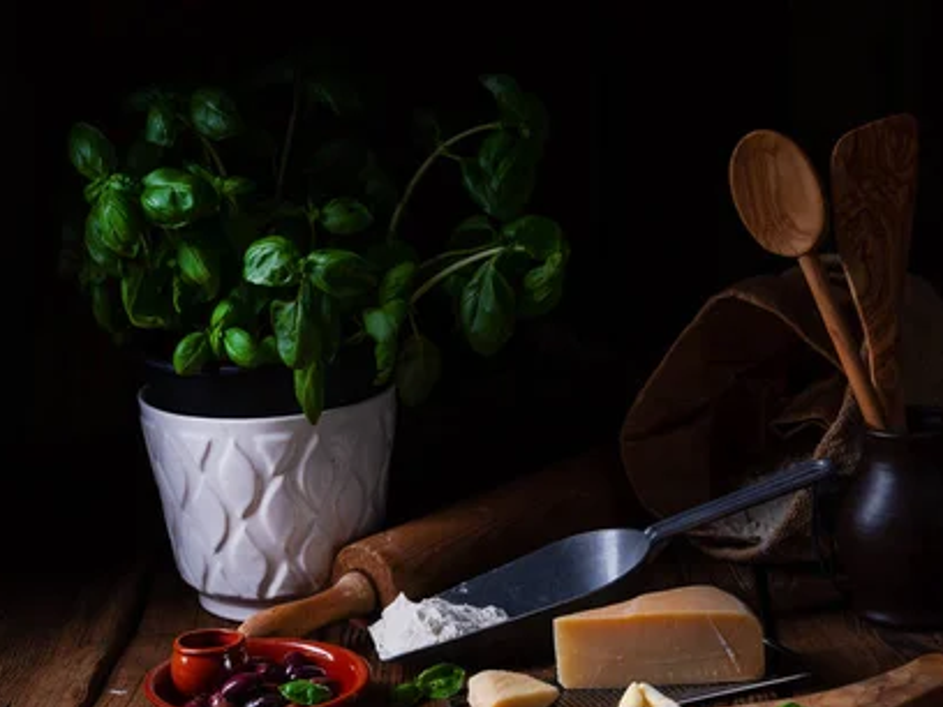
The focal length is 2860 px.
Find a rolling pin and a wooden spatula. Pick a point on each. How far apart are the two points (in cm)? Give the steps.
Rolling pin: at (463, 544), depth ~ 163.1 cm
Wooden spatula: at (877, 239), depth ~ 151.6 cm
Gap across the image ~ 27.4 cm
Depth gap = 163.1 - 151.6 = 11.5 cm
Total distance = sqrt(gap across the image**2 + depth gap**2) = sqrt(27.4**2 + 11.5**2) = 29.7 cm
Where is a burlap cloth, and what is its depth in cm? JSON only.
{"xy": [810, 410], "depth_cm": 169.6}
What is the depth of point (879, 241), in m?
1.518
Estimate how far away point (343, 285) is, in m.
1.507
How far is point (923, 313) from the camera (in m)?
1.680
